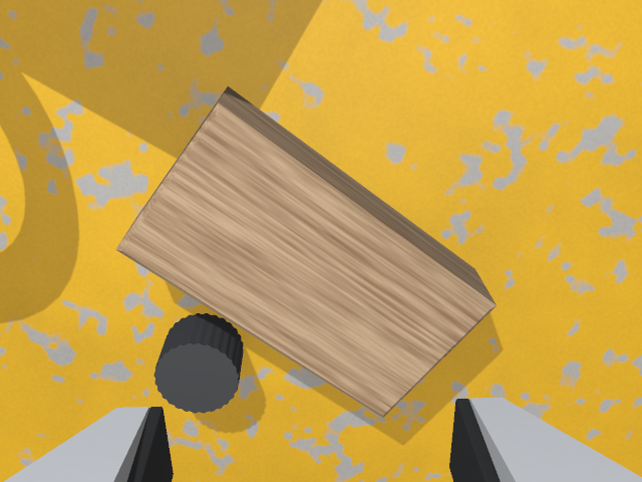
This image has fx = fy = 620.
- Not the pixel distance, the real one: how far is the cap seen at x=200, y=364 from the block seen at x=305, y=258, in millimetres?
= 40
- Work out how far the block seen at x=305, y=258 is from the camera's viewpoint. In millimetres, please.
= 130
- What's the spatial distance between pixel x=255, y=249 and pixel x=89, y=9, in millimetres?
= 61
